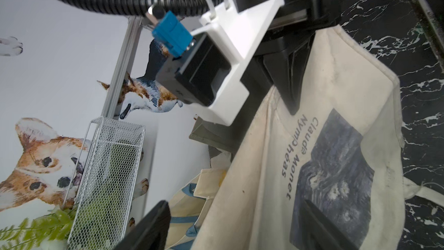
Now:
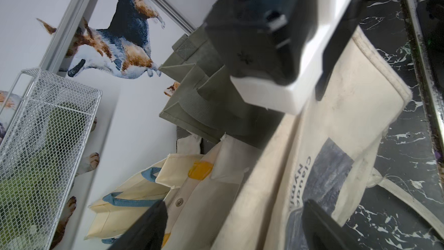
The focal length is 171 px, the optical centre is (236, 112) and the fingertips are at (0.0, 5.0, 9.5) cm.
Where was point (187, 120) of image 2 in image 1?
[212, 138]
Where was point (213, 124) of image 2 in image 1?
[233, 138]
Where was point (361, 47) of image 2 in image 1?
[345, 40]
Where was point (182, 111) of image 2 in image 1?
[207, 130]
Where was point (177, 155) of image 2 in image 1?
[208, 169]
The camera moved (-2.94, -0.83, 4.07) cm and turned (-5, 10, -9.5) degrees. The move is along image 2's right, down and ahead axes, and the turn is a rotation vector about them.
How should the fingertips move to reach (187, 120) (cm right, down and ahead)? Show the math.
In image 1: (212, 138)
Lens distortion: small
Corrected for the turn = (212, 138) rotated by (5, -10, 9.5) degrees = (178, 117)
Shift in x = 178 - 187 = -9 px, too small to triangulate
Depth by eye ~ 30.7 cm
Right of the camera = (x - centre x) * depth / focal length = (187 - 236) * 30.7 / 171 = -8.8 cm
Down from the camera = (y - centre y) * depth / focal length = (120 - 112) * 30.7 / 171 = 1.4 cm
Offset = (right, down, depth) - fingertips = (-8.8, 1.4, 30.7) - (0.0, 5.0, 9.5) = (-8.8, -3.6, 21.2) cm
Between the fingers? no
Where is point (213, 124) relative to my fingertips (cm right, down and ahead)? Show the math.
In image 1: (233, 138)
Lens distortion: small, but non-square pixels can throw off triangulation
Depth by eye ~ 30.0 cm
Right of the camera ~ -4.0 cm
Down from the camera ~ 1.9 cm
Offset = (right, down, depth) - fingertips = (-4.0, 1.9, 30.0) - (0.0, 5.0, 9.5) = (-4.0, -3.1, 20.5) cm
Between the fingers? no
